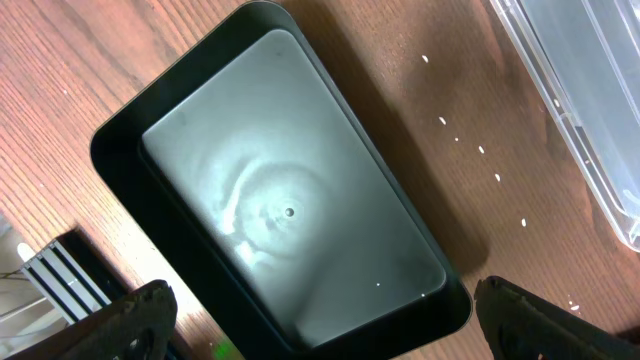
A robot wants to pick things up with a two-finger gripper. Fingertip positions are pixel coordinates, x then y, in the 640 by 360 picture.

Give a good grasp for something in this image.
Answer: [[44, 238], [104, 305]]

